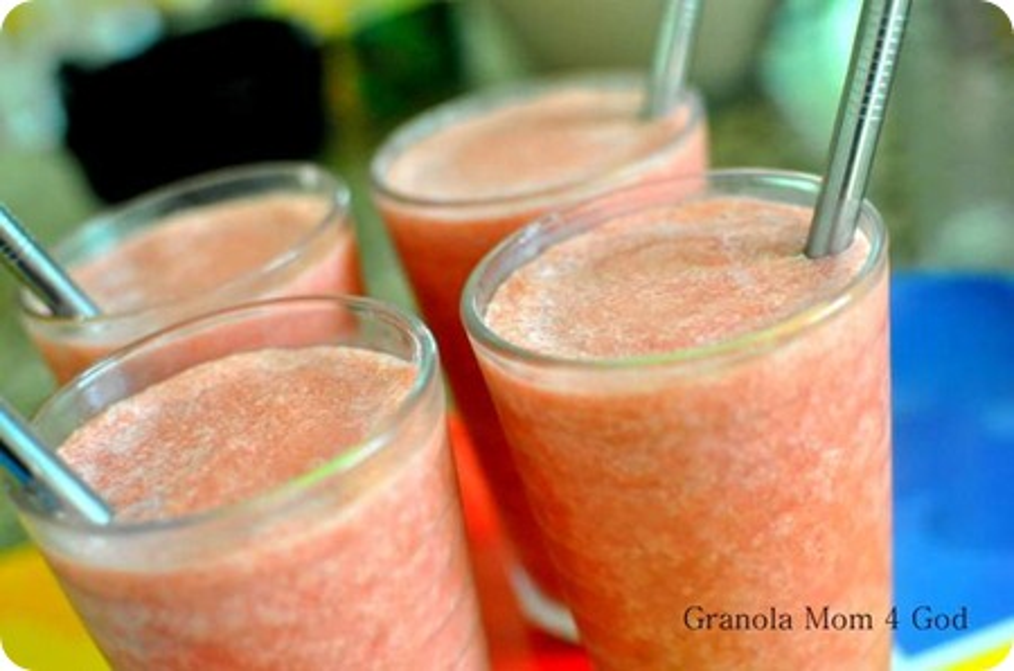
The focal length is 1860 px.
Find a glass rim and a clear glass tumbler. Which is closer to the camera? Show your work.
Glass rim: at (280, 489), depth ≈ 33.4 cm
Clear glass tumbler: at (494, 210), depth ≈ 42.2 cm
Comparison: 33.4 < 42.2
Closer to the camera: glass rim
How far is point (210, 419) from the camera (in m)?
0.37
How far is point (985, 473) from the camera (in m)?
0.44
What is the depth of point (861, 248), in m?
0.36
